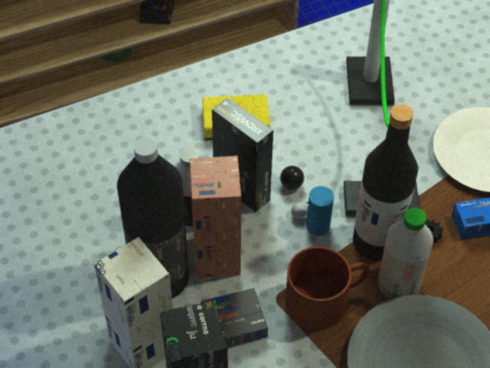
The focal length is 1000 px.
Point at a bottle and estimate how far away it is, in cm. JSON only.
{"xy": [155, 210], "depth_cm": 131.1}
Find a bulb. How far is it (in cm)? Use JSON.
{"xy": [299, 209], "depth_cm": 157.0}
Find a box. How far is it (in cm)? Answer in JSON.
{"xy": [135, 302], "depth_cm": 127.2}
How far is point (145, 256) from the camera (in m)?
1.29
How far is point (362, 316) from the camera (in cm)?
147.9
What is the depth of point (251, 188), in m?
1.56
